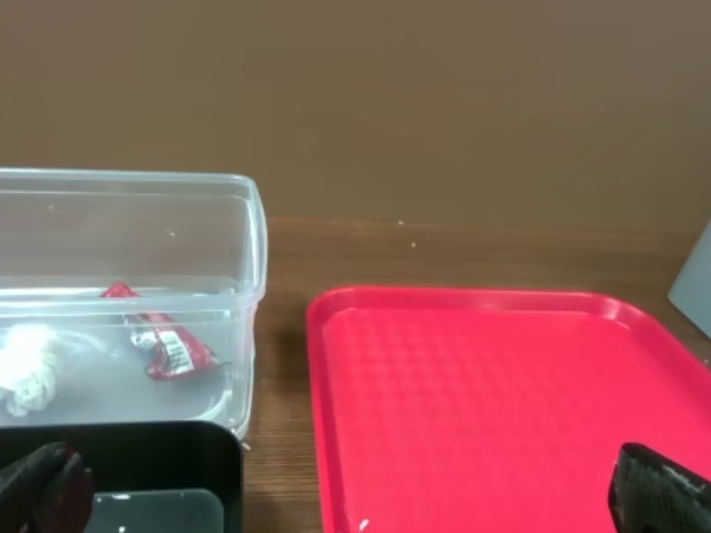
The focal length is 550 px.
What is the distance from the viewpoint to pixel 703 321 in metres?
0.478

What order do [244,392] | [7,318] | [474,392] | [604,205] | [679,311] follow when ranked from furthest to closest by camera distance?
[604,205]
[679,311]
[474,392]
[244,392]
[7,318]

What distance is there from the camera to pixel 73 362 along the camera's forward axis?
29.5cm

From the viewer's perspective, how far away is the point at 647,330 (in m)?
0.455

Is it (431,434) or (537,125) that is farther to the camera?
(537,125)

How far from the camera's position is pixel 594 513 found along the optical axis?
297 millimetres

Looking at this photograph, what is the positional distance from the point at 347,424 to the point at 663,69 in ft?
1.686

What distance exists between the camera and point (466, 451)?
12.88 inches

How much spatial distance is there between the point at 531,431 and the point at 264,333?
0.202 m

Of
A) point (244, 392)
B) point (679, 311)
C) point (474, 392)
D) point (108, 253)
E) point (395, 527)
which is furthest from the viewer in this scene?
point (679, 311)

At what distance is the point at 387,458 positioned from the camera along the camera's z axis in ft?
1.039

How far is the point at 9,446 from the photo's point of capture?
25.8cm

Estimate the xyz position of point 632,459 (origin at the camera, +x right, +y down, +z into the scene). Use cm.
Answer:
(4.5, 3.1, 8.8)

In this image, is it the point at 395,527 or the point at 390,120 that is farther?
the point at 390,120

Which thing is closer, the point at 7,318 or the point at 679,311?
the point at 7,318

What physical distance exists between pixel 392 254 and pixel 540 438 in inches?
9.89

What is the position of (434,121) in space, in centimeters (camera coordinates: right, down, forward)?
(8.3, -15.2, 58.0)

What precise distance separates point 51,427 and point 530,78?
528 mm

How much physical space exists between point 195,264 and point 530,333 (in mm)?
279

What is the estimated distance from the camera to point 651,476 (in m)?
0.082

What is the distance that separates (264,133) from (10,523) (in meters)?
0.522

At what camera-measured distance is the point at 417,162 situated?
0.598 meters

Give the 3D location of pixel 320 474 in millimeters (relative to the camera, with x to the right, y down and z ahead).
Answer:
(-19, 111, 287)
